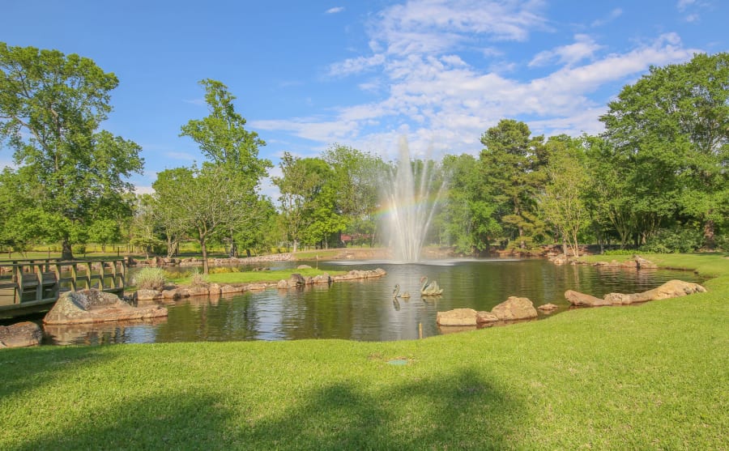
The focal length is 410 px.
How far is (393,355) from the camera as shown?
10203 millimetres

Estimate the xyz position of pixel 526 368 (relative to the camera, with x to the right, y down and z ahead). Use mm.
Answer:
(3302, 2913, 8461)

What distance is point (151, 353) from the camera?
1045cm

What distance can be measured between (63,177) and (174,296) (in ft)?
70.3

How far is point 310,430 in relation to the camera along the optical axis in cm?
581

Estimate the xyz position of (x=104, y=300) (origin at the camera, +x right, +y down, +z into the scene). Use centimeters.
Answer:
(-1278, 370, 2031)

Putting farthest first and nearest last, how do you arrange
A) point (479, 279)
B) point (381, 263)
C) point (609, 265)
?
point (381, 263)
point (609, 265)
point (479, 279)

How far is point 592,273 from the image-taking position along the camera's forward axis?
121 ft

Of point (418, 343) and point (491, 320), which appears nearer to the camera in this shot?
point (418, 343)

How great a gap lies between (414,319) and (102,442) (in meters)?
14.7

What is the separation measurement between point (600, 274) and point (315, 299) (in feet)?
82.7

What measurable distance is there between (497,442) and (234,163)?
194ft

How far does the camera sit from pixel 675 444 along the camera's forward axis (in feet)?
17.0

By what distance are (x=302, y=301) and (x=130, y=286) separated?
14.6 m

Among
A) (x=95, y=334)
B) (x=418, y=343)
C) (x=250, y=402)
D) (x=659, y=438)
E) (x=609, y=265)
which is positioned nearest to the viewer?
(x=659, y=438)

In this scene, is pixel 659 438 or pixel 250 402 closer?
pixel 659 438

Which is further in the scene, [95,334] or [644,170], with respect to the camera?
[644,170]

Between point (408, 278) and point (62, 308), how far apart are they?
81.5 feet

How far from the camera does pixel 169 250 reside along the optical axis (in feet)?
195

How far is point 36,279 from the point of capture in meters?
20.1

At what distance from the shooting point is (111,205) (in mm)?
41656

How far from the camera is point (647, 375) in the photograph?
24.8ft

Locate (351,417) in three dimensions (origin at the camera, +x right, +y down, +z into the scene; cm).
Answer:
(-19, 289, 624)
